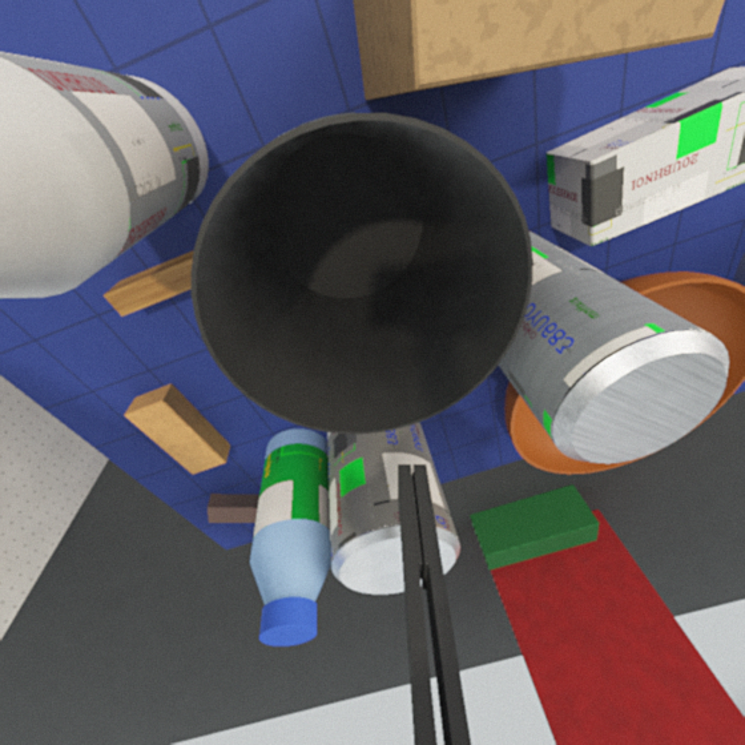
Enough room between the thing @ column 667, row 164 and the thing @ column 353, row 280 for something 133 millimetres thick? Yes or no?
No
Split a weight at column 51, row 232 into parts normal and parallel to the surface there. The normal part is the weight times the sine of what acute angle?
24 deg
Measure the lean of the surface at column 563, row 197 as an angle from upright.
0 deg
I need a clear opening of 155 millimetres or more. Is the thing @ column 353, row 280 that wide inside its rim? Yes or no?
No
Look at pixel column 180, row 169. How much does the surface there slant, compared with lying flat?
90 deg
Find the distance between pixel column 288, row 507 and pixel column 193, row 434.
84 millimetres
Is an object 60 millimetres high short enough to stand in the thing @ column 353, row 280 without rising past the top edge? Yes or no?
Yes
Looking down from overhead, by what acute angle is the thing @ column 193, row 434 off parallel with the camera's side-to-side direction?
70 deg
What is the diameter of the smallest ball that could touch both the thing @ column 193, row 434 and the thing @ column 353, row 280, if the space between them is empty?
109 millimetres
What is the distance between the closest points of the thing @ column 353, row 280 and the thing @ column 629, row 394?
8 millimetres
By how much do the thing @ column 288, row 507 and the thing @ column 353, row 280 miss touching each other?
107 millimetres
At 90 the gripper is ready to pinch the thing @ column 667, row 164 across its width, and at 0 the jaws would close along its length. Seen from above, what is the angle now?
21 deg
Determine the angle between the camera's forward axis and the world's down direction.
37 deg
